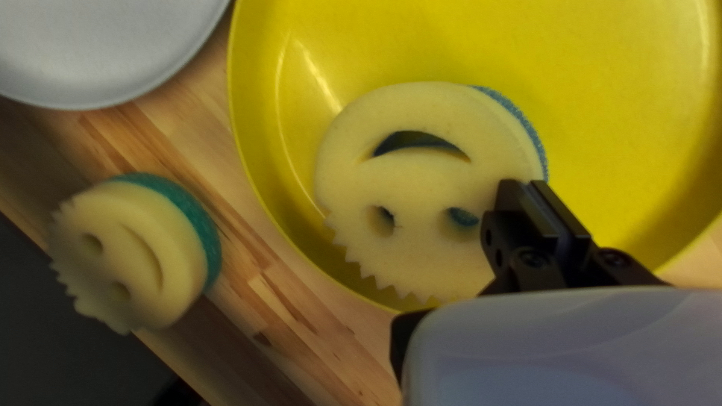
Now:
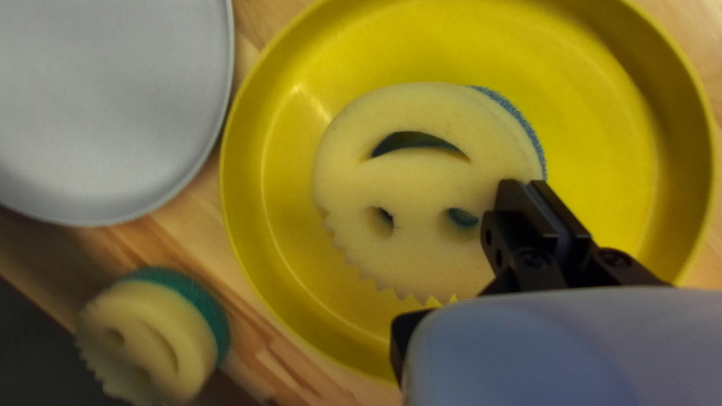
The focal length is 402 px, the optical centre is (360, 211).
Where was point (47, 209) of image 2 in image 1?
[20, 89]
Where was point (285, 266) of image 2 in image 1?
[292, 176]
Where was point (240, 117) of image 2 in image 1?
out of view
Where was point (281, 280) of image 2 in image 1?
[286, 191]
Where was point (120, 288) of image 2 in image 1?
[102, 188]
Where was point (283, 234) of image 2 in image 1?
[294, 138]
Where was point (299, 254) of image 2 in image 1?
[310, 163]
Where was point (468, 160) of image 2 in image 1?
moved
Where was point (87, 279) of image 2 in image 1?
[62, 185]
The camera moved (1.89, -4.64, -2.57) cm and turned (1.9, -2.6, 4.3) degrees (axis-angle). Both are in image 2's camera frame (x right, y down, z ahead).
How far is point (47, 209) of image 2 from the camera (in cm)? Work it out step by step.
Same point in image 1: (20, 89)
Lens distortion: small
With the camera's turn undone = (20, 89) rotated by (-1.9, 2.6, -4.3) degrees = (46, 131)
Shift in y = 131 - 209 = -78 px
Pixels from centre = 131 - 211 = -80 px
Depth = (focal length · move down - pixels from centre · move ahead) / shift = (402 · (-4.64) - (-80) · (-2.57)) / (-78) = (-1865.28 - 205.6) / (-78) = -2070.88 / (-78) = 26.5 cm
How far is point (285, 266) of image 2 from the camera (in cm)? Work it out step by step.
Same point in image 1: (292, 176)
Lens distortion: small
With the camera's turn undone = (292, 176) rotated by (-1.9, 2.6, -4.3) degrees = (309, 194)
Shift in y = 194 - 266 = -72 px
Pixels from centre = 194 - 211 = -17 px
Depth = (focal length · move down - pixels from centre · move ahead) / shift = (402 · (-4.64) - (-17) · (-2.57)) / (-72) = (-1865.28 - 43.69) / (-72) = -1908.97 / (-72) = 26.5 cm
